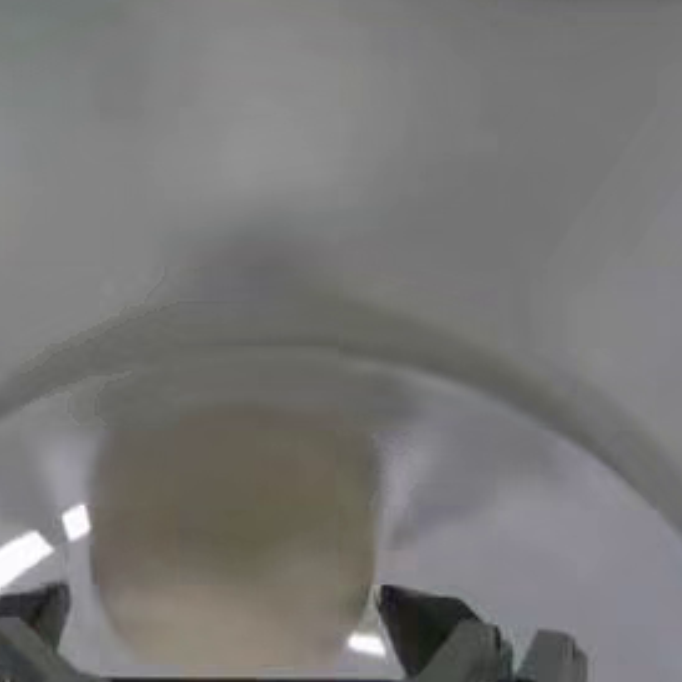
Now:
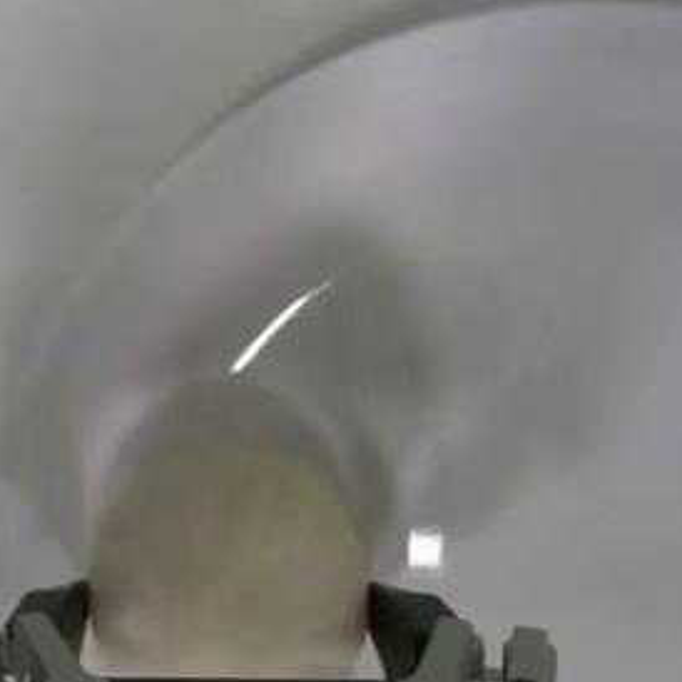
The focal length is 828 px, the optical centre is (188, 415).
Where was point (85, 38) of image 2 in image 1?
out of view
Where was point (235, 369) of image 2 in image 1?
out of view
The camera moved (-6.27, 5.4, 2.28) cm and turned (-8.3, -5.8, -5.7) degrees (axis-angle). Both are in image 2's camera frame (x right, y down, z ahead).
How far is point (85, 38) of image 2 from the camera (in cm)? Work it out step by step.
Same point in image 1: out of view, so can't triangulate
Depth ≈ 24.7 cm
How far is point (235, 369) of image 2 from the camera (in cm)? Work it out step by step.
Same point in image 1: out of view, so can't triangulate
Depth ≈ 24.4 cm
